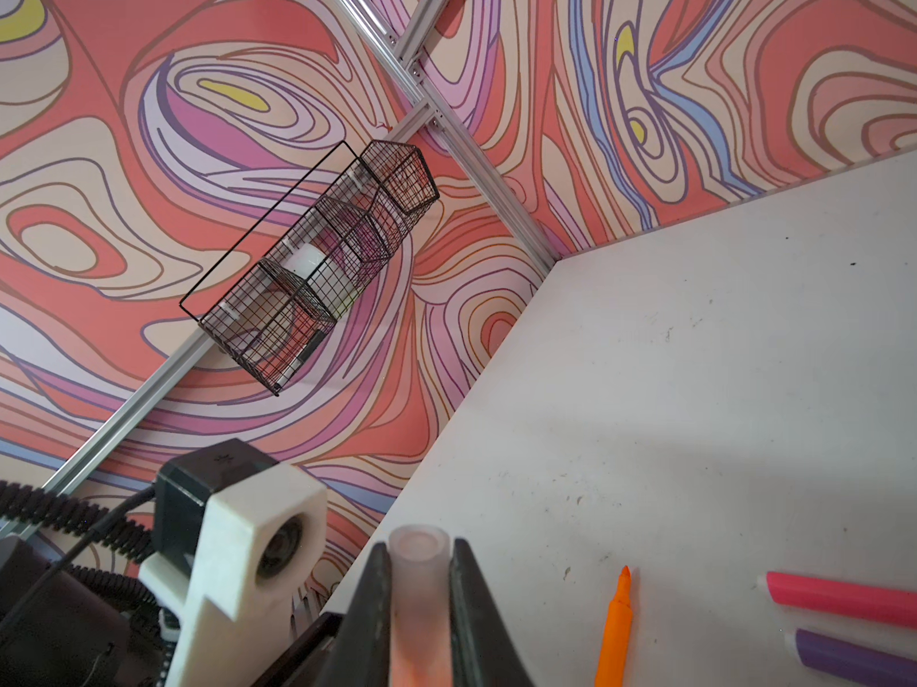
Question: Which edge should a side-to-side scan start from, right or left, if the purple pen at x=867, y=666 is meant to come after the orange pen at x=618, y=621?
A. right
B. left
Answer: B

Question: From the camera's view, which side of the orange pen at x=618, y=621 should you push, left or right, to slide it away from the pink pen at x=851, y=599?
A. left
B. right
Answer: B

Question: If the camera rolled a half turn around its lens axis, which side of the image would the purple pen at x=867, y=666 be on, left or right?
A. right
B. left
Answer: B

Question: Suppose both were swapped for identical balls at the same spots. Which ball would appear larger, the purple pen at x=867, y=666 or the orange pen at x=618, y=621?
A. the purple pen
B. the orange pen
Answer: A

